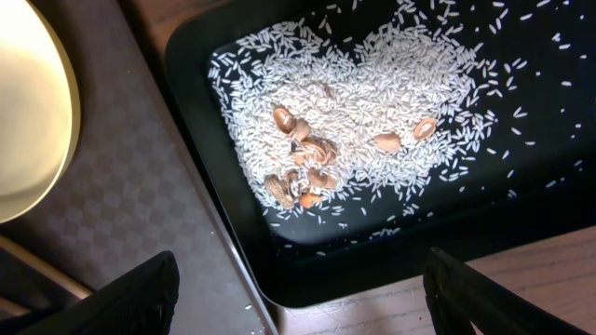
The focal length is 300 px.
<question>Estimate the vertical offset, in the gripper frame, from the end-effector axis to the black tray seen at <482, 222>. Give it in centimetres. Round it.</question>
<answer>It's 5 centimetres down in the gripper's frame.</answer>
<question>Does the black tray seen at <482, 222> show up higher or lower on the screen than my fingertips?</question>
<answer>The black tray seen at <482, 222> is higher in the image.</answer>
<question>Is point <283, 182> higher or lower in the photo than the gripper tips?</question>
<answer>Point <283, 182> is higher in the photo.</answer>
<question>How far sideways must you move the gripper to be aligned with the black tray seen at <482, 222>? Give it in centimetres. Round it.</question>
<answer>13 centimetres right, roughly.</answer>
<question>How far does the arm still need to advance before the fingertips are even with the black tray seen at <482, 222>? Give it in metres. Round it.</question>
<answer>Looks like 0.10 metres.</answer>
